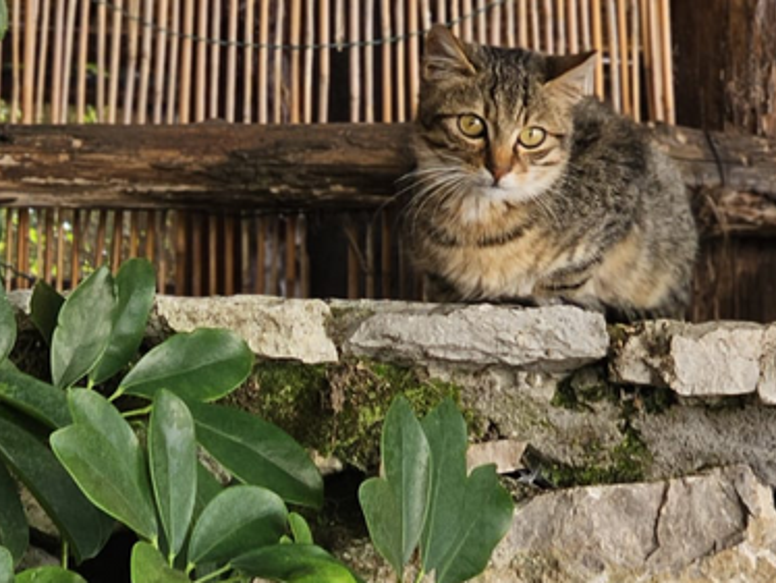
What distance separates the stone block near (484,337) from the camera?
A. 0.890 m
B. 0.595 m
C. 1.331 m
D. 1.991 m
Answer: C
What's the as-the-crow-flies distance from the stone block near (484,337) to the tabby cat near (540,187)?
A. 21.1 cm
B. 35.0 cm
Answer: A
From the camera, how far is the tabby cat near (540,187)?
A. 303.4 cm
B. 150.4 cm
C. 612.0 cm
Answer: B
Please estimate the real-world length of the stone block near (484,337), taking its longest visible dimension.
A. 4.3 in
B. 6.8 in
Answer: B
